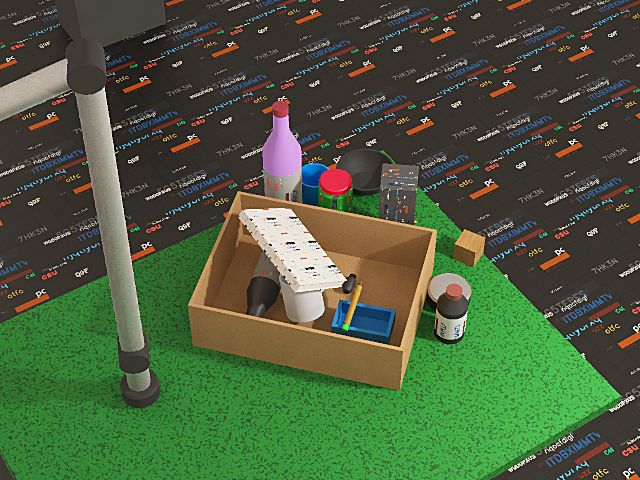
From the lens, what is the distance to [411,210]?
2.405 metres

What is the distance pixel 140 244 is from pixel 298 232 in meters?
1.481

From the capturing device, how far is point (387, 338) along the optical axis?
233.3 centimetres

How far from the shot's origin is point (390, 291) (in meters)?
2.446

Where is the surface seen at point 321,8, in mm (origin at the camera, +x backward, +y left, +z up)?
(-4536, -5, 840)

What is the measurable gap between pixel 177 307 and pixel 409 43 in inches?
87.50

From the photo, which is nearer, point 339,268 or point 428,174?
point 339,268

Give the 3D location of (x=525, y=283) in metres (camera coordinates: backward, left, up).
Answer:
(-3.662, -0.602, -0.127)

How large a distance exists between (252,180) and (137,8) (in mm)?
854

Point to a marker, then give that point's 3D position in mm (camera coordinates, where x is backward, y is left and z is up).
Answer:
[352, 306], at (-2352, -61, -125)

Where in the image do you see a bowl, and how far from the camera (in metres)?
(364,169), 2.666 metres

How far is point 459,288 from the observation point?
2290 mm

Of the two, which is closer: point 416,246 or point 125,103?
point 416,246

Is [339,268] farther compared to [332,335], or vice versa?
[339,268]

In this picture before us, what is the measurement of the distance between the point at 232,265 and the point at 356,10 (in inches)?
88.19

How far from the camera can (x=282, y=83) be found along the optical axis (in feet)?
13.974

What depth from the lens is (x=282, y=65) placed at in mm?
4323

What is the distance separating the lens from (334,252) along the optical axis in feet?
8.246

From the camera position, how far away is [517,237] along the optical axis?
3784 millimetres
